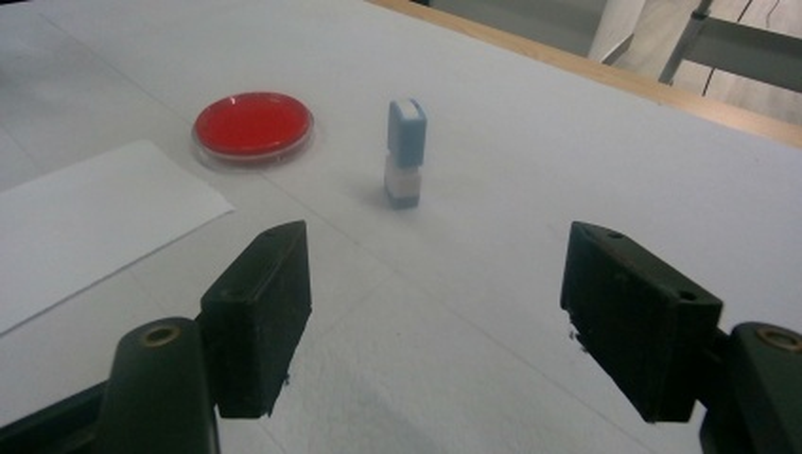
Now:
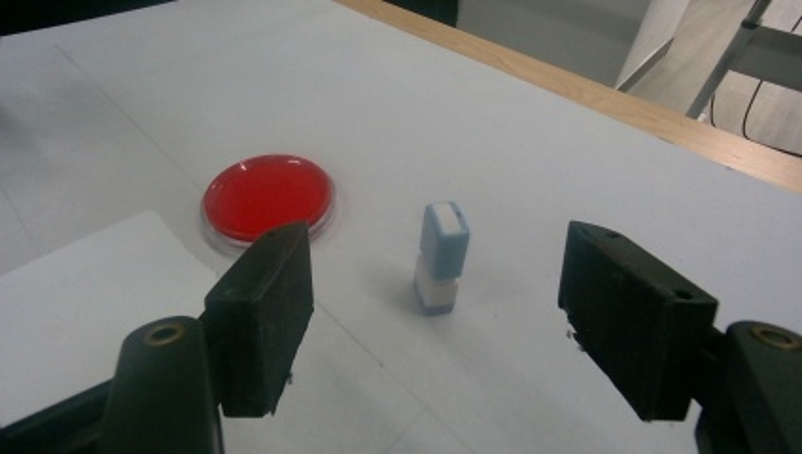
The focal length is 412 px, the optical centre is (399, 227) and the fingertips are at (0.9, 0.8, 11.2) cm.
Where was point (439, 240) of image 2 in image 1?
[400, 126]
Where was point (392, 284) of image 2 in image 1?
[365, 187]
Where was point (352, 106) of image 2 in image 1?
[329, 59]
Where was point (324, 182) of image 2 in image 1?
[304, 114]
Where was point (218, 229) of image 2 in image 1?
[208, 148]
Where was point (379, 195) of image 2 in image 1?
[353, 126]
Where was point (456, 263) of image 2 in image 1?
[417, 151]
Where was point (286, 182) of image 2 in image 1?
[270, 113]
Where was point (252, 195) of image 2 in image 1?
[239, 122]
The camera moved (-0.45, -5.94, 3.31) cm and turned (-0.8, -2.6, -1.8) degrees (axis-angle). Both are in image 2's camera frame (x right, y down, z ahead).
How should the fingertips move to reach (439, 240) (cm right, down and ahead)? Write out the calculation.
In image 1: (400, 126)
Lens distortion: small
Corrected for the turn = (400, 126) rotated by (0.8, 2.6, 1.8) degrees = (422, 120)
Shift in y = 120 - 240 = -120 px
Pixels from centre = 120 - 227 = -107 px
Depth = (focal length * move down - pixels from centre * move ahead) / shift = (412 * (-5.94) - (-107) * 3.31) / (-120) = (-2447.28 - (-354.17)) / (-120) = -2093.11 / (-120) = 17.4 cm
Right of the camera = (x - centre x) * depth / focal length = (439 - 399) * 17.4 / 412 = 1.7 cm
Down from the camera = (y - centre y) * depth / focal length = (240 - 227) * 17.4 / 412 = 0.5 cm
Offset = (right, down, depth) - fingertips = (1.7, 0.5, 17.4) - (0.9, 0.8, 11.2) = (0.8, -0.3, 6.2) cm
Between the fingers? no
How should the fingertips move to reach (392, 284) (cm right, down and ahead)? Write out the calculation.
In image 1: (365, 187)
Lens distortion: small
Corrected for the turn = (365, 187) rotated by (0.8, 2.6, 1.8) degrees = (385, 181)
Shift in y = 181 - 284 = -103 px
Pixels from centre = 181 - 227 = -46 px
Depth = (focal length * move down - pixels from centre * move ahead) / shift = (412 * (-5.94) - (-46) * 3.31) / (-103) = (-2447.28 - (-152.26)) / (-103) = -2295.02 / (-103) = 22.3 cm
Right of the camera = (x - centre x) * depth / focal length = (392 - 399) * 22.3 / 412 = -0.4 cm
Down from the camera = (y - centre y) * depth / focal length = (284 - 227) * 22.3 / 412 = 3.1 cm
Offset = (right, down, depth) - fingertips = (-0.4, 3.1, 22.3) - (0.9, 0.8, 11.2) = (-1.3, 2.3, 11.1) cm
Between the fingers? no
